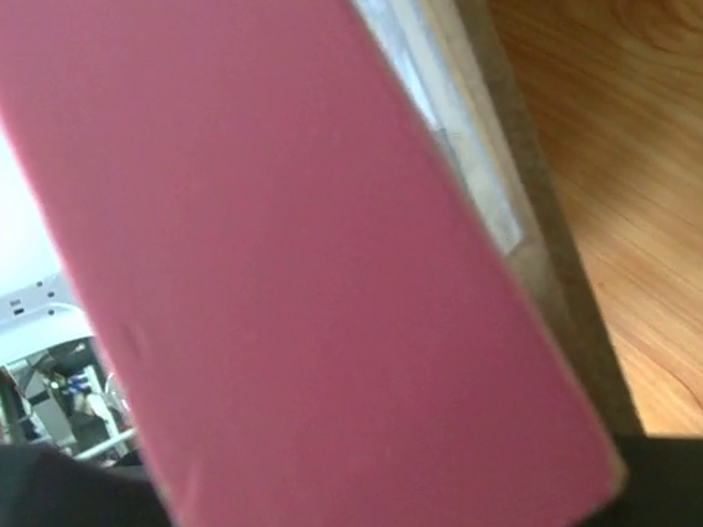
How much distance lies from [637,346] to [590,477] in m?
0.195

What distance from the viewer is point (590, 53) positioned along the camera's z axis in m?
0.174

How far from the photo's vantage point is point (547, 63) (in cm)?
19.0

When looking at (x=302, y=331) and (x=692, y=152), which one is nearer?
(x=302, y=331)

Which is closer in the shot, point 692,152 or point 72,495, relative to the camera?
point 72,495

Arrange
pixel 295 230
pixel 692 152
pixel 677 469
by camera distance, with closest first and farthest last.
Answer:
1. pixel 677 469
2. pixel 295 230
3. pixel 692 152

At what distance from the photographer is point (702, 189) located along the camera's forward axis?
0.159m

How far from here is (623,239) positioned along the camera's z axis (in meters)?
0.192

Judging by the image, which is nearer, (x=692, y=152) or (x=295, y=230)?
(x=295, y=230)

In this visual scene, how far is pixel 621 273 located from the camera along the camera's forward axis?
7.82 inches

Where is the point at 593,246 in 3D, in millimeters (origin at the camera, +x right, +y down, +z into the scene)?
(82, -6, 206)

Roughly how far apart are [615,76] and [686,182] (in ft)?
0.117

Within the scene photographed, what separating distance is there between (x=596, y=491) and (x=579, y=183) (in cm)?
18.3

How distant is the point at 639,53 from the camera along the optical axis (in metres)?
0.159

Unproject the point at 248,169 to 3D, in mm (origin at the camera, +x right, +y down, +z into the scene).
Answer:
(-9, -8, 55)

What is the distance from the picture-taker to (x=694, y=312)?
0.178 meters

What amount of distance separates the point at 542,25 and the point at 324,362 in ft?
0.556

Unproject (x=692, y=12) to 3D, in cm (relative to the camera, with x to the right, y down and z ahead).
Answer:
(8.2, -6.0, 14.1)

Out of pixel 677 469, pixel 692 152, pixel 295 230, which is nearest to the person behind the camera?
pixel 677 469

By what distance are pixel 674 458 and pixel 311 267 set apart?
0.098 feet

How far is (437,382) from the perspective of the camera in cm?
4.8

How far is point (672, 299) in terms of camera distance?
18.3cm
